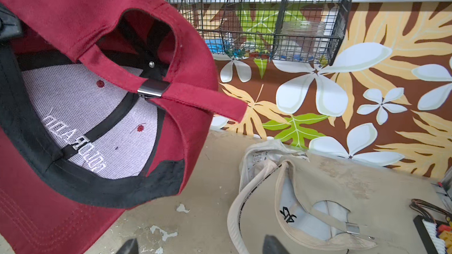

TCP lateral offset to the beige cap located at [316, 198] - right by 241 mm
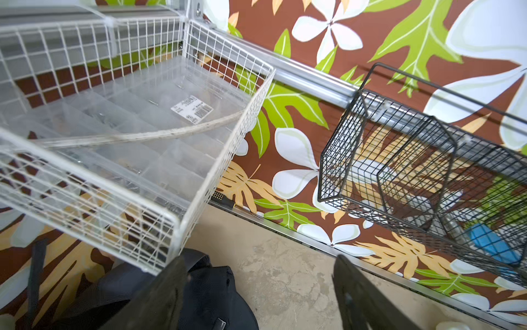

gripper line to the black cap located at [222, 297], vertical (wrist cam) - down by 245 mm
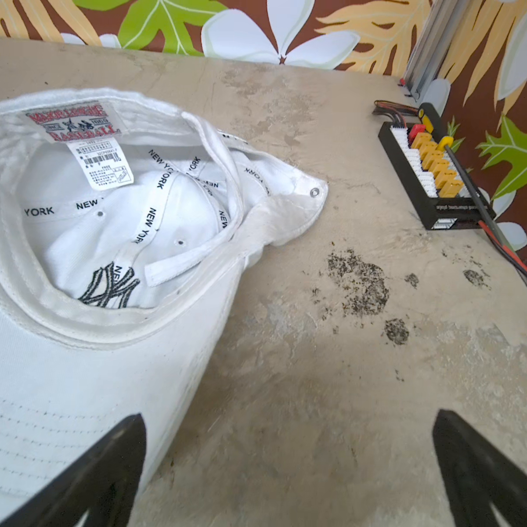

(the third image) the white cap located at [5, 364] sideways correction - left by 157 mm
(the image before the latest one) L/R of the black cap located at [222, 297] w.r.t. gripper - left
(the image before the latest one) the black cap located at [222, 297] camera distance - 314 mm
